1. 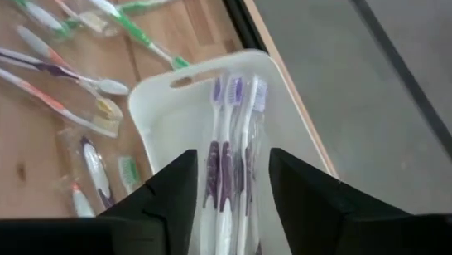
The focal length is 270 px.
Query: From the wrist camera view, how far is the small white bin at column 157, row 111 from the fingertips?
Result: 18.2 centimetres.
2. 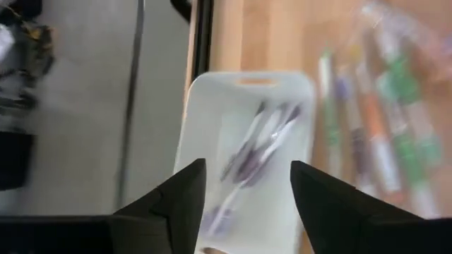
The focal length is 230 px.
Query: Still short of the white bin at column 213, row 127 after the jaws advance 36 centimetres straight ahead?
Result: No.
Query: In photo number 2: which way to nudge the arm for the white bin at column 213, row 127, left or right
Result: Left.
